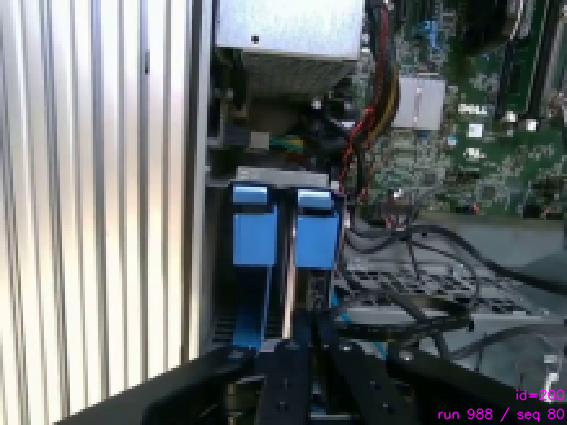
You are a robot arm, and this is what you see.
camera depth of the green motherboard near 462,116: 0.307m.
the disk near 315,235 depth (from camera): 0.175m.
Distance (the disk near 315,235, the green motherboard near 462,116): 0.217m.
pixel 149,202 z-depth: 0.326m.
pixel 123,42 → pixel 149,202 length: 0.141m.
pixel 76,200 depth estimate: 0.315m.
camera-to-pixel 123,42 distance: 0.301m.
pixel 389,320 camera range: 0.251m.
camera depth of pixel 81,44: 0.295m.
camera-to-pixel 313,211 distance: 0.176m.
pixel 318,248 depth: 0.176m.
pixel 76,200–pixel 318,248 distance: 0.250m.
